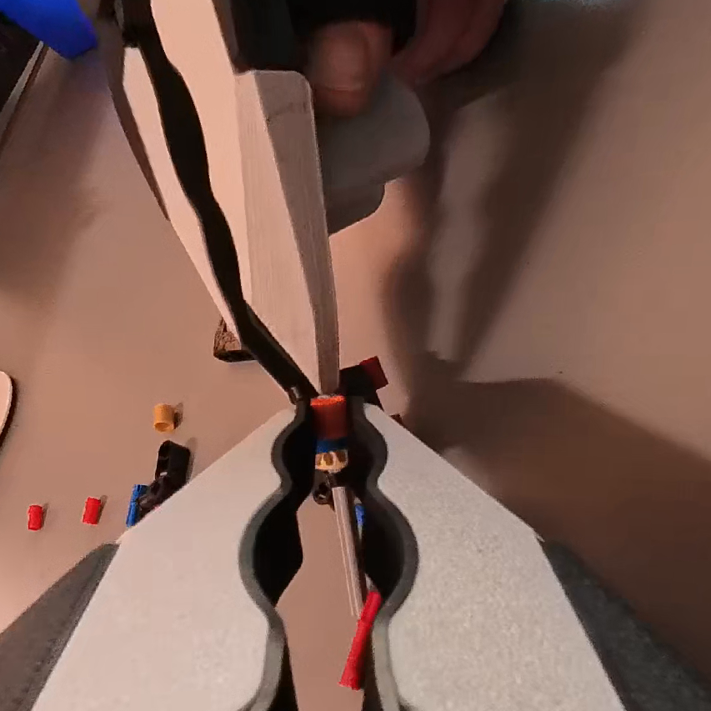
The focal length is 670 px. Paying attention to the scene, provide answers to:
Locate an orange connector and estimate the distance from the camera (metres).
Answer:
[328, 414], 0.143 metres

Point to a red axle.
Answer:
[360, 637]

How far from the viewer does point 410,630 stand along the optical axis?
0.248 feet

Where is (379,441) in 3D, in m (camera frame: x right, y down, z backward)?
(0.004, 0.016, -0.116)

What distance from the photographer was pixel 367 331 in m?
0.20

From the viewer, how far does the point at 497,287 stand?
18.3cm

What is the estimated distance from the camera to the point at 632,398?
14.6 cm

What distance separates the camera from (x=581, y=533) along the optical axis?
0.14 metres

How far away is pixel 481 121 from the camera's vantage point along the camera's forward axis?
0.713 ft

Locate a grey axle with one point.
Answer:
[347, 546]

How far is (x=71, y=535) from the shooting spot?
25.2 cm

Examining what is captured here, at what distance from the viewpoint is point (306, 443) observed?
126 mm

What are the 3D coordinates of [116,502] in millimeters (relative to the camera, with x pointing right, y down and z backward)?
(-91, 58, -244)
